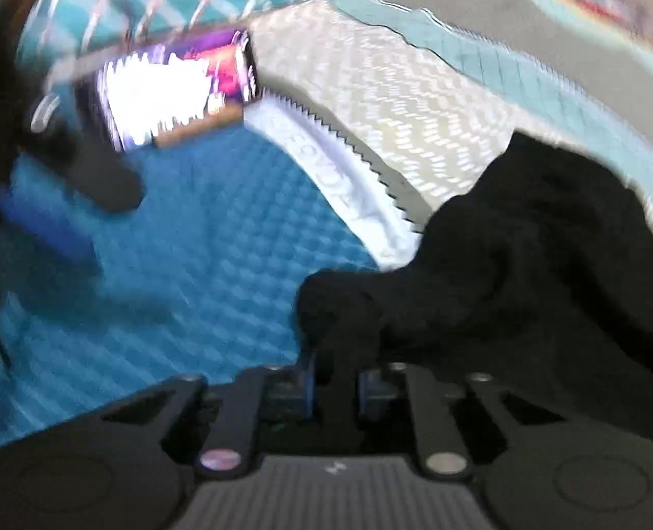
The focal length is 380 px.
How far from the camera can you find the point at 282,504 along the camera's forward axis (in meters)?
0.047

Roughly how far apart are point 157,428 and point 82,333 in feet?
0.474

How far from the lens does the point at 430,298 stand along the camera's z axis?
6.83 inches

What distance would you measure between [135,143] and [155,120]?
27 mm

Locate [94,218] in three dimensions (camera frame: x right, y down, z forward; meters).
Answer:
(-0.158, -0.031, 0.225)

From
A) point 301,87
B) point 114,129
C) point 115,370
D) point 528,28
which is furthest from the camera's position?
point 528,28

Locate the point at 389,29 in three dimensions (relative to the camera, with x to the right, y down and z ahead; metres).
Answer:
(0.111, -0.420, 0.583)

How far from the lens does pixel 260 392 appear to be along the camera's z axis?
81mm

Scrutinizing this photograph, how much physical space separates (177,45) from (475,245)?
314 mm

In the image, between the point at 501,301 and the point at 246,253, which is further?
the point at 246,253

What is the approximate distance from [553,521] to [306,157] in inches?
11.45

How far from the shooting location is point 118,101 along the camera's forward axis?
28.0 cm

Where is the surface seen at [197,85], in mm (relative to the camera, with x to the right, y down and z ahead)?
(-119, -164, 309)

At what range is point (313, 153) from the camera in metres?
0.300

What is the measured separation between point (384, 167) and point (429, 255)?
11.9cm

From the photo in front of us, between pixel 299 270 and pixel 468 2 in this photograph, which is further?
pixel 468 2

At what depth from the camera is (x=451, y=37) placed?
1.884ft

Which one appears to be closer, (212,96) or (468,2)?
(212,96)

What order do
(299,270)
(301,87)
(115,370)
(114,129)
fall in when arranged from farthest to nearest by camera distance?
(301,87) > (114,129) > (299,270) > (115,370)

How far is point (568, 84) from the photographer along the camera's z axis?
0.468 m

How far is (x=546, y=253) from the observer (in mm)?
219

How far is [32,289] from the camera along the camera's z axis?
0.181m
